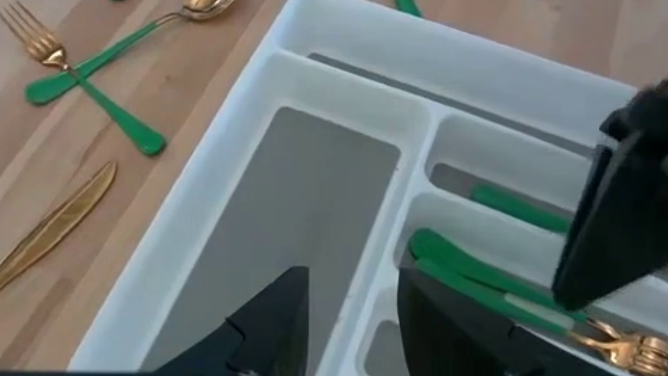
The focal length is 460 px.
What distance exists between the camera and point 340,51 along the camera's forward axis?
0.358m

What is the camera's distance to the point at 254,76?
29.1cm

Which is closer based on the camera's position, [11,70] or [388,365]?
[388,365]

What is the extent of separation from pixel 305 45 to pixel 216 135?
0.408ft

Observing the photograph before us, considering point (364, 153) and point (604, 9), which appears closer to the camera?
point (364, 153)

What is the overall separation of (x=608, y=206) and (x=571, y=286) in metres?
0.040

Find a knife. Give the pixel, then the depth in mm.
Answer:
(13, 270), 267 mm

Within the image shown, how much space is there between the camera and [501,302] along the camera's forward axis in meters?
0.279

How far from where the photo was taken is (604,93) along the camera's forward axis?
0.314 metres

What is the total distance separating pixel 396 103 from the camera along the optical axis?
0.304 m

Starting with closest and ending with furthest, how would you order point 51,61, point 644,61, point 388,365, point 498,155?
1. point 388,365
2. point 498,155
3. point 51,61
4. point 644,61

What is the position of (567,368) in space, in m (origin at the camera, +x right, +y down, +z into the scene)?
(0.030, 0.024, 0.060)

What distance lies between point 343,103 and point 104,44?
0.200m

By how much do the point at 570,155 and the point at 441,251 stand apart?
9.9cm

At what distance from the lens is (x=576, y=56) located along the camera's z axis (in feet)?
1.268

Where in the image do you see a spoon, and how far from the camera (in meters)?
(176, 17), 0.372 meters

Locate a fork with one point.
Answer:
[76,73]

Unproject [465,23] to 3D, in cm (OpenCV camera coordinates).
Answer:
(10.8, -13.7, 39.4)

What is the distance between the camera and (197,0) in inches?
14.49

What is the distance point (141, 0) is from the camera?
0.378 m
